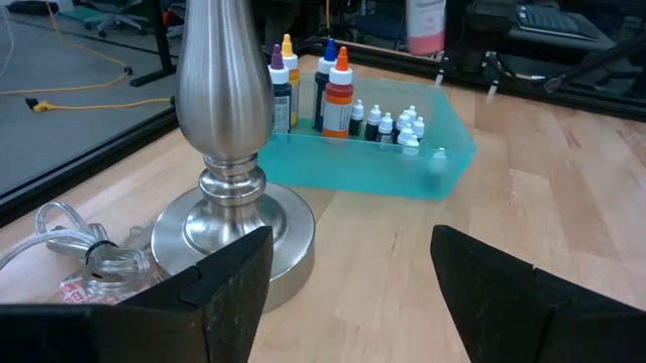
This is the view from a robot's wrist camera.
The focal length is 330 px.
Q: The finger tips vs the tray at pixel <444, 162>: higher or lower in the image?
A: In the image, the finger tips appear lower than the tray at pixel <444, 162>.
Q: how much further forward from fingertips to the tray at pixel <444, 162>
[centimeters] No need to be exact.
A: Approximately 22 centimeters.
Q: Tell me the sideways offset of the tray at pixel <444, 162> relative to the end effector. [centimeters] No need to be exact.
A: My estimate is 11 centimeters to the right.
